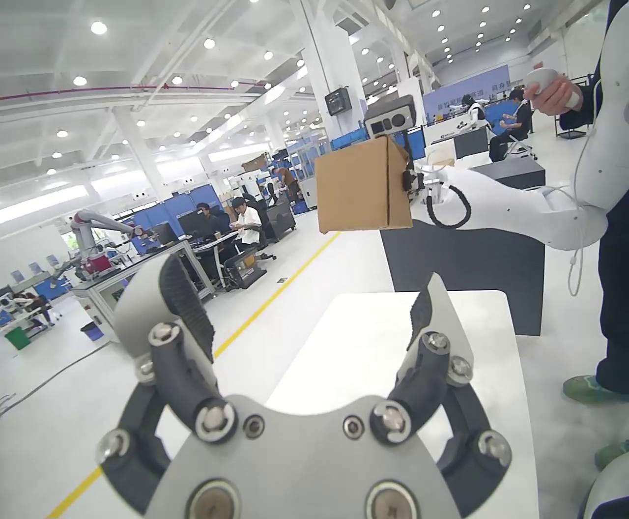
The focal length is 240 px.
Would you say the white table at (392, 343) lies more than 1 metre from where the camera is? no
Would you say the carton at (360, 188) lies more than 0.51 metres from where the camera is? no
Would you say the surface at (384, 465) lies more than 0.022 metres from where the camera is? yes
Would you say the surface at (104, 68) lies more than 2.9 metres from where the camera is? yes
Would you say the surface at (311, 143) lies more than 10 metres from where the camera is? no
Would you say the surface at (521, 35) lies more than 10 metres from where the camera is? no
